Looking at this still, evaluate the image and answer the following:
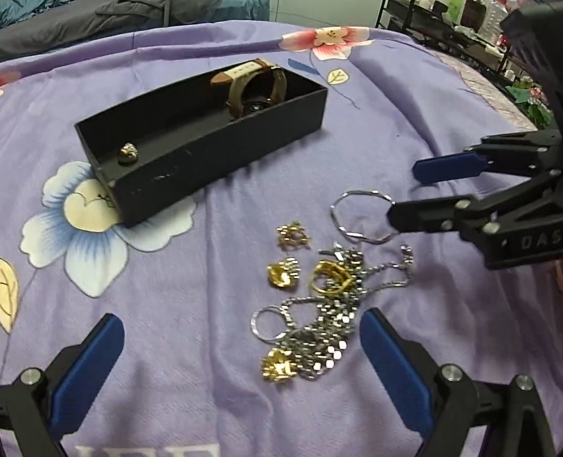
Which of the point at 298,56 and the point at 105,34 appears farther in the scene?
the point at 105,34

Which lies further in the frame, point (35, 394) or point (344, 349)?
point (344, 349)

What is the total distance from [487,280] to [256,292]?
0.152 m

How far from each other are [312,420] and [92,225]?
0.181 meters

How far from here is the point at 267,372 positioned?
0.129 meters

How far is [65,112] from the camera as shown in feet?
0.844

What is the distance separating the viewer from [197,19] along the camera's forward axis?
670 mm

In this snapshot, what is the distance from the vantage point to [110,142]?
21.1 centimetres

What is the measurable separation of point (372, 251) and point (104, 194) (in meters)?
0.194

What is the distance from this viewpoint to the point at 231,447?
0.345ft

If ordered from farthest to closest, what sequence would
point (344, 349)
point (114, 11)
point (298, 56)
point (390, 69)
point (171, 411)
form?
1. point (114, 11)
2. point (298, 56)
3. point (390, 69)
4. point (344, 349)
5. point (171, 411)

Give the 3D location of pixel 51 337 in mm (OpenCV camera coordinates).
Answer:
(-123, 61, 118)

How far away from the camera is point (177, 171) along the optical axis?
177 mm

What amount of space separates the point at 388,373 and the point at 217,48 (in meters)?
0.429

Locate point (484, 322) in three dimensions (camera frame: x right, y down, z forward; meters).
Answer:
(0.128, 0.056, 0.146)

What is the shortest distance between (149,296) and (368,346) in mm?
115

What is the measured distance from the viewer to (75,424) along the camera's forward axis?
2.21 inches

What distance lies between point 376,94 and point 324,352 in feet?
0.981

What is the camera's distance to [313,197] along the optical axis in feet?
0.685

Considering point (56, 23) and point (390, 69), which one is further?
point (56, 23)

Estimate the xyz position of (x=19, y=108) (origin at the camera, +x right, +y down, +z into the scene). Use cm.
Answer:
(-34.0, -16.3, 25.3)

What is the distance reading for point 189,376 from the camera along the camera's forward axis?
124mm

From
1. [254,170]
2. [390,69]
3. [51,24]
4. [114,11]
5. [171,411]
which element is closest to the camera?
[171,411]
